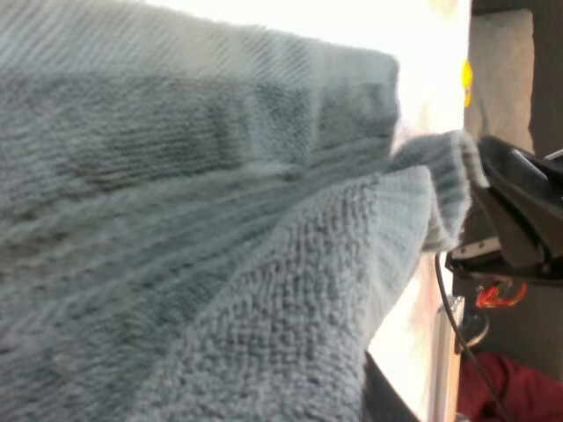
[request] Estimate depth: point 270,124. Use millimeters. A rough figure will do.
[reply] 146
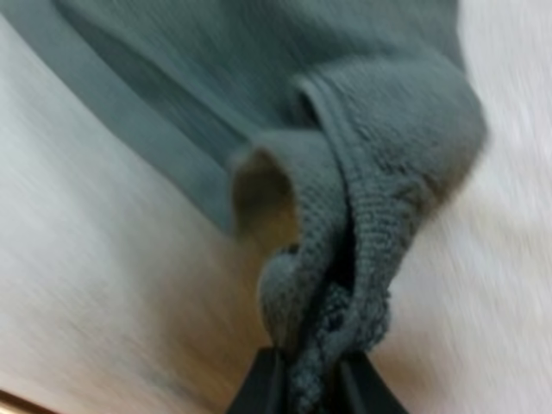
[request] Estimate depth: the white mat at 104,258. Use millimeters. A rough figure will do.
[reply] 247
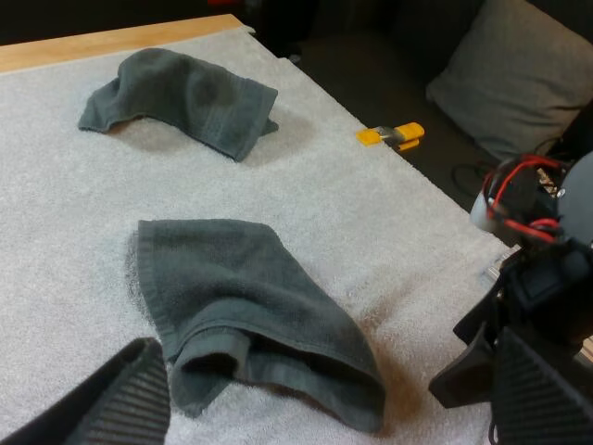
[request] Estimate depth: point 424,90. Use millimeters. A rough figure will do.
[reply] 1488
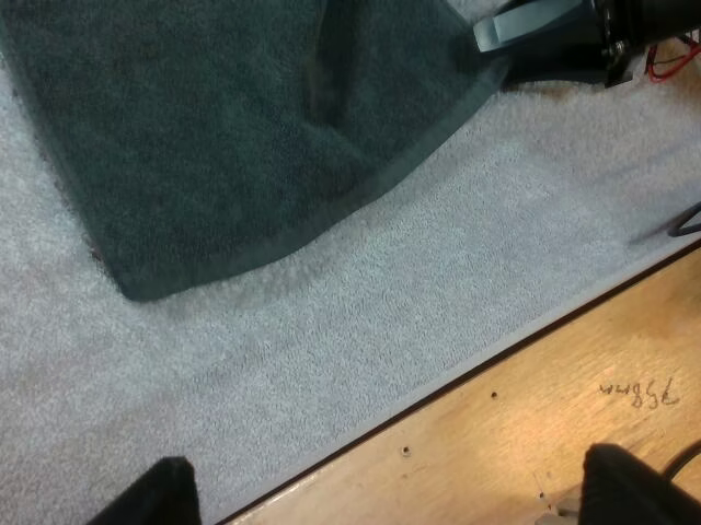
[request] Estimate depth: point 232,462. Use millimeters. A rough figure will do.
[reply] 349
